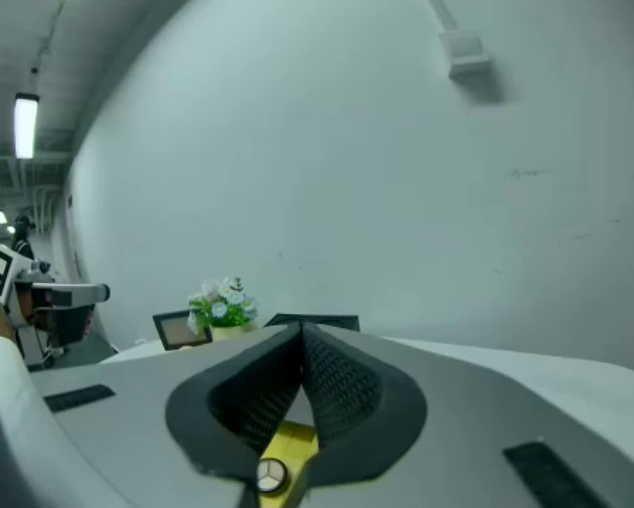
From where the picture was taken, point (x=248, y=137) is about 20.7 in away.
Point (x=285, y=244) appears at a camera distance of 22.0 in.
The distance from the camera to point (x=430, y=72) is 13.0 in.
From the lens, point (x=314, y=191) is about 19.5 in away.
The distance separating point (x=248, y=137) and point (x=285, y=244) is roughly 12.6 in.
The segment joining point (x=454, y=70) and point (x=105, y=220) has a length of 77.0 in.
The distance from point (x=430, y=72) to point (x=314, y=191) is 14.9 in.
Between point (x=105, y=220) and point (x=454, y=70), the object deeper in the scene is point (x=105, y=220).
